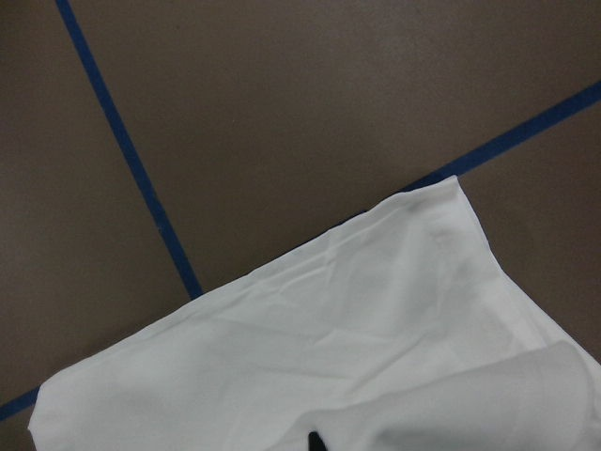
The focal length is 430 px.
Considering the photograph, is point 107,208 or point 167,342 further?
point 107,208

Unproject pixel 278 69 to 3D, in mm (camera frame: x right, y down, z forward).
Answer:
(-15, -103, 287)

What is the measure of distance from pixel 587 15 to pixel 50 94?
362 mm

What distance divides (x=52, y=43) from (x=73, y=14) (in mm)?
27

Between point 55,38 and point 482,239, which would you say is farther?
point 55,38

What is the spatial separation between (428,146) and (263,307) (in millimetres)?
142

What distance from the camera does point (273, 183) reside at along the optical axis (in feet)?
0.920

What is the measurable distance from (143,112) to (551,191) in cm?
26.7

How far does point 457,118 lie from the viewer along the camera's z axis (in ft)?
0.853

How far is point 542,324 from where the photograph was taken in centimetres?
23.8

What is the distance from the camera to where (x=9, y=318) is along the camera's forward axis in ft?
1.021

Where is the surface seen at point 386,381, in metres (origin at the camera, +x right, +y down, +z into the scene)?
(0.049, 0.091, 0.251)

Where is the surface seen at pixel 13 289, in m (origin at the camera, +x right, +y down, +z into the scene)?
(-0.208, 0.048, 0.313)

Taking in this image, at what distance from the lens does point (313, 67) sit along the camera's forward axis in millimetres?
282

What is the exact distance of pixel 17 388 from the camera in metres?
0.305

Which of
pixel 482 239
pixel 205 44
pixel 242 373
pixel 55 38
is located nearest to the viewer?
pixel 482 239

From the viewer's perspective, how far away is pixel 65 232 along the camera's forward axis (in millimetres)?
309

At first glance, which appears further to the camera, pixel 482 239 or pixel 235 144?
pixel 235 144

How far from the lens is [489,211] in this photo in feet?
0.826

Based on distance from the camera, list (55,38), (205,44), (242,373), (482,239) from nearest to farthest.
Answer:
(482,239)
(242,373)
(205,44)
(55,38)

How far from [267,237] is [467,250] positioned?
0.121m

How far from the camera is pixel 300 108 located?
281 millimetres

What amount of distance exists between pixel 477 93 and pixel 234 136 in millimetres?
154
